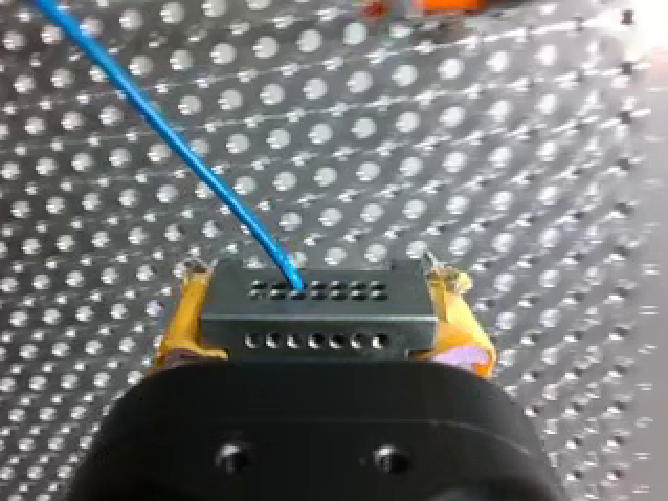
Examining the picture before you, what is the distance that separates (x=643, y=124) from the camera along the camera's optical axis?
0.30m

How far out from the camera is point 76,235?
1.089 ft

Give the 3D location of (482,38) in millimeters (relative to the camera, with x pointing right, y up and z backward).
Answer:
(69, 98, -297)

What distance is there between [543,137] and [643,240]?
7.2cm

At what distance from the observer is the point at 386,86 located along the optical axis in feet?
1.01

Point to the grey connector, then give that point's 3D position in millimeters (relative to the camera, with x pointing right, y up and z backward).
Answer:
(315, 323), at (-3, -13, -110)

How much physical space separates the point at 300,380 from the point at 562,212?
0.856ft

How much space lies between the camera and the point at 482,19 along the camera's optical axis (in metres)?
0.29

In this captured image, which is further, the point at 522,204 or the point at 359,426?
the point at 522,204

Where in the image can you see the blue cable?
(176, 145)

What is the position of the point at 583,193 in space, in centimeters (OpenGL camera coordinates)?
(12.1, 2.7, -31.1)

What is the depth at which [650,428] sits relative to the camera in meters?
0.34

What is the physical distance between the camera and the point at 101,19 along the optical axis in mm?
296

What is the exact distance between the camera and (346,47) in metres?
0.30

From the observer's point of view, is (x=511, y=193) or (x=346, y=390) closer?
(x=346, y=390)

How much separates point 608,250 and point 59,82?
0.922ft

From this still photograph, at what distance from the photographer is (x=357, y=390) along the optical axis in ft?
0.27

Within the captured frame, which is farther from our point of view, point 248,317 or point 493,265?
point 493,265

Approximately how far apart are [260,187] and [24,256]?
0.14m
